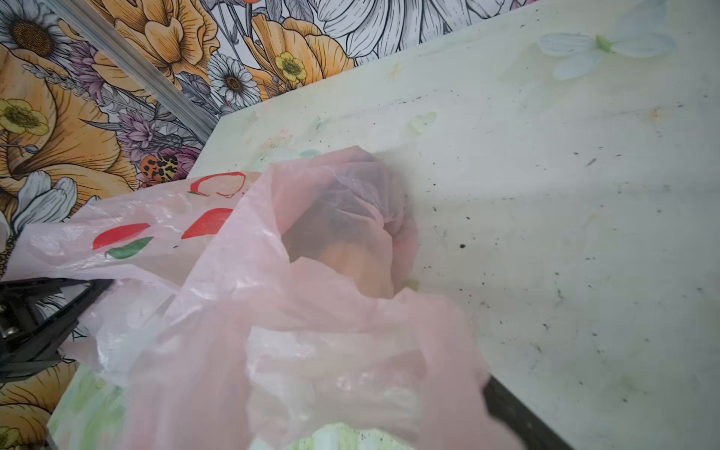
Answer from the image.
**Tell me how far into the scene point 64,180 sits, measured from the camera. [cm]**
50.3 centimetres

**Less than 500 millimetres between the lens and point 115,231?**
Yes

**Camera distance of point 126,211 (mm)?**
254 millimetres

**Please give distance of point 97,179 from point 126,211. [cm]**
44.4 centimetres

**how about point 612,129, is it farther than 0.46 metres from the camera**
No

